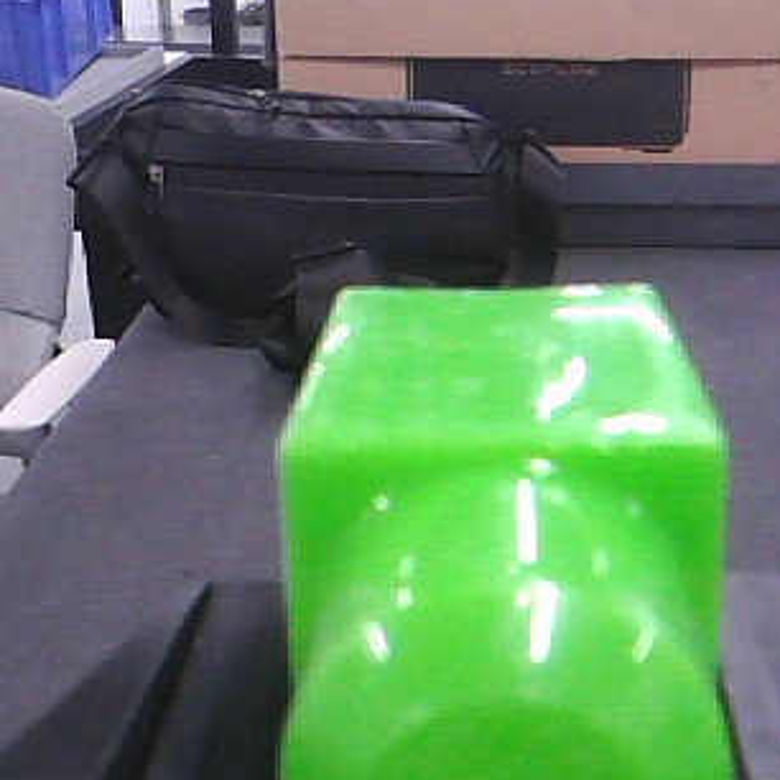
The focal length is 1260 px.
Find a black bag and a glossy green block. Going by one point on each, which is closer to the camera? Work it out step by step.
Black bag: at (251, 202), depth ≈ 90.3 cm
Glossy green block: at (500, 460), depth ≈ 8.5 cm
Depths: 8.5 < 90.3
Answer: glossy green block
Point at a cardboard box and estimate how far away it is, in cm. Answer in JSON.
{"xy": [643, 26], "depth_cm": 101.9}
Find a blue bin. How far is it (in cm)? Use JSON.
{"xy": [14, 14], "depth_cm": 154.6}
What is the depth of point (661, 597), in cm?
8.0
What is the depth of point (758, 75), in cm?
103.5
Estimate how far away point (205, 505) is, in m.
0.684
